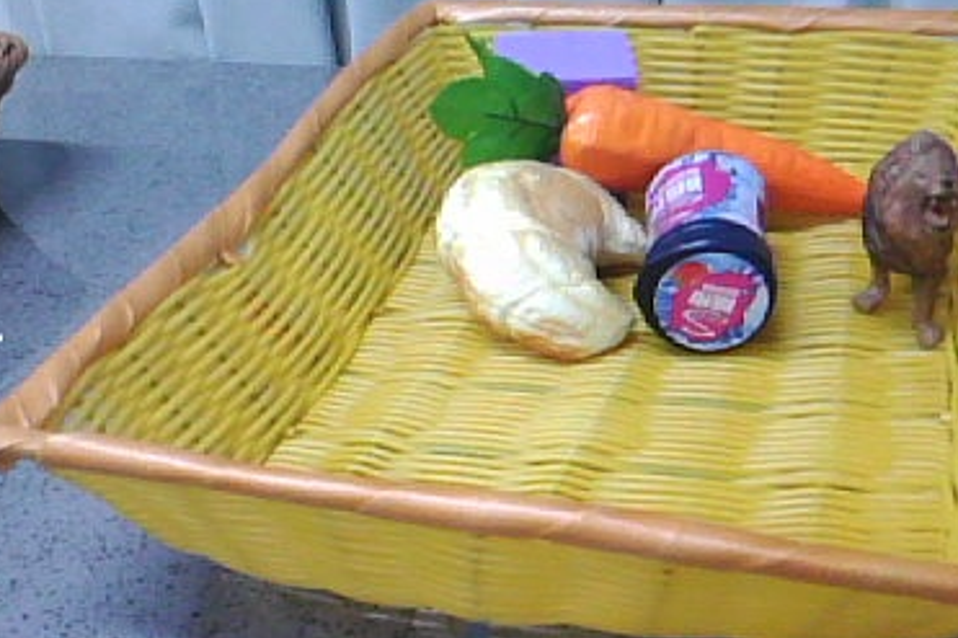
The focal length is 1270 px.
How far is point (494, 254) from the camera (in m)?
0.46
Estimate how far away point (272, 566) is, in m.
0.35
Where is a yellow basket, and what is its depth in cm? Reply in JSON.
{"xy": [290, 401], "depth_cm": 44.3}
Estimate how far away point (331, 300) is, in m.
0.49
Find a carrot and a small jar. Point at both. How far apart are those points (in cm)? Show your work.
Carrot: at (623, 135), depth ~ 50.6 cm
Small jar: at (703, 293), depth ~ 45.2 cm
Difference in the image plane ~ 7.1 cm
Depth difference = 50.6 - 45.2 = 5.4 cm
Distance = sqrt(difference in the image plane**2 + depth difference**2) = sqrt(7.1**2 + 5.4**2) = 8.9 cm
